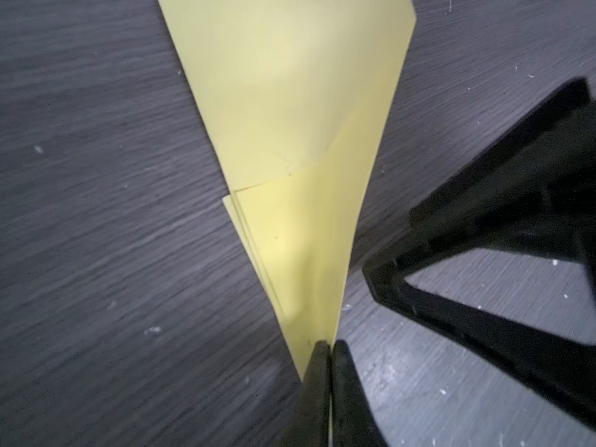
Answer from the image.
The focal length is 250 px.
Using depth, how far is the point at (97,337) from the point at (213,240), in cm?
4.3
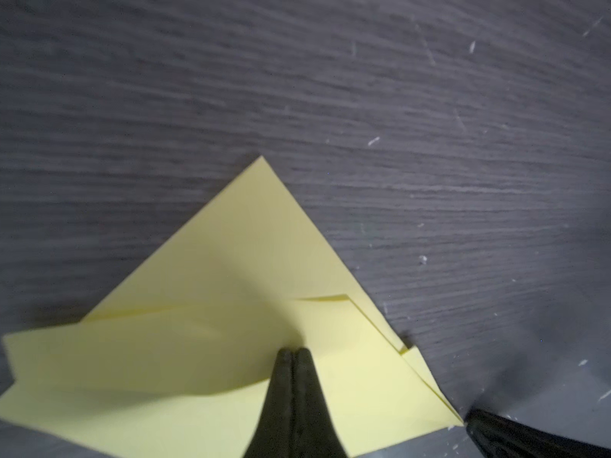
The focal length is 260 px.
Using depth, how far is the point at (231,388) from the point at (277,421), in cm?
3.8
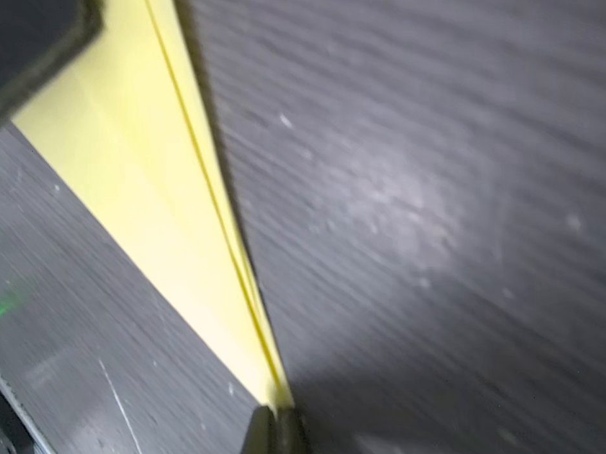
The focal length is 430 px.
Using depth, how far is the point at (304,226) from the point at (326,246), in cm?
0.5
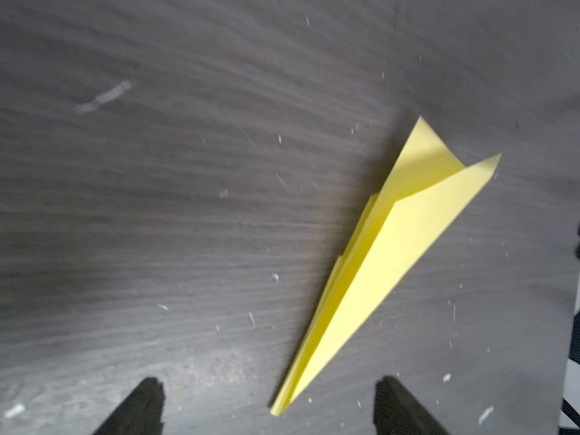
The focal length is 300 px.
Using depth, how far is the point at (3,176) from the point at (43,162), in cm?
1.3
